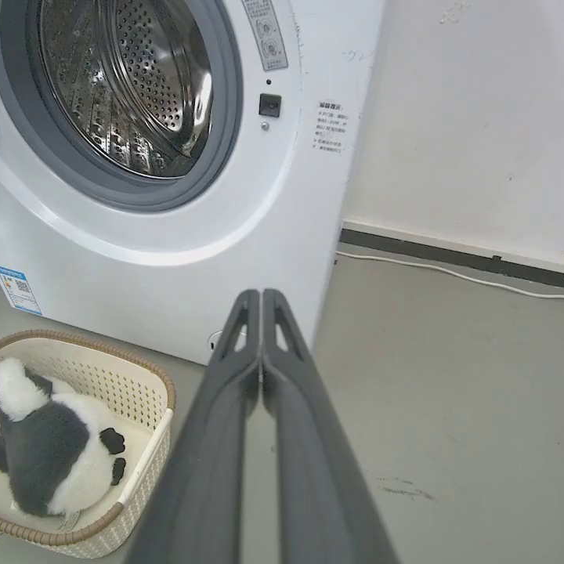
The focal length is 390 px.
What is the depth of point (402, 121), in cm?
84.5
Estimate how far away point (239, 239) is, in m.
0.492
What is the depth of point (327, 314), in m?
0.854
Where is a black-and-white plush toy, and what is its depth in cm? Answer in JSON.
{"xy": [56, 447], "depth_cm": 46.8}
